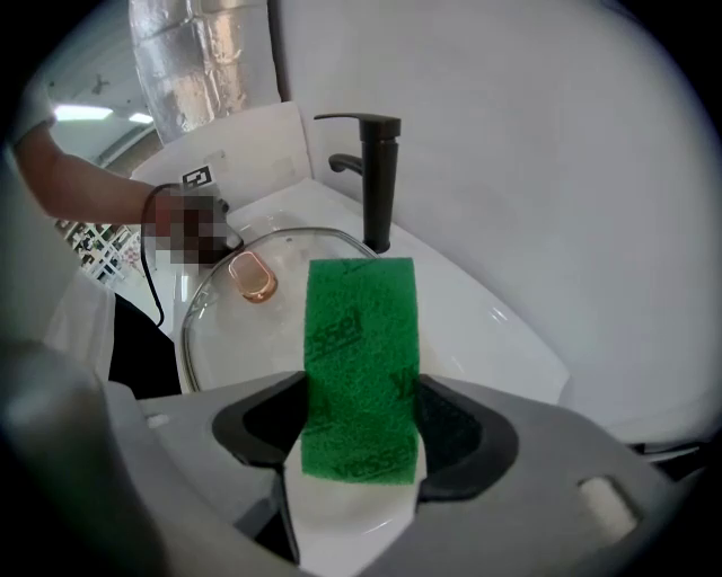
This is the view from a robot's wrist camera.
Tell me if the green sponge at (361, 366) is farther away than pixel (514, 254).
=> no
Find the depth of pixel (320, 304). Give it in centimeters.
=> 9.8 cm
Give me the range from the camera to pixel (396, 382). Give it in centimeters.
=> 8.3 cm
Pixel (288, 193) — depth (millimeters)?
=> 410 mm
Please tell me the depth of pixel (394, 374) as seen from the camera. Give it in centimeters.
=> 8.5 cm
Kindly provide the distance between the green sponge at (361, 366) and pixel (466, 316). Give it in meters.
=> 0.177 m
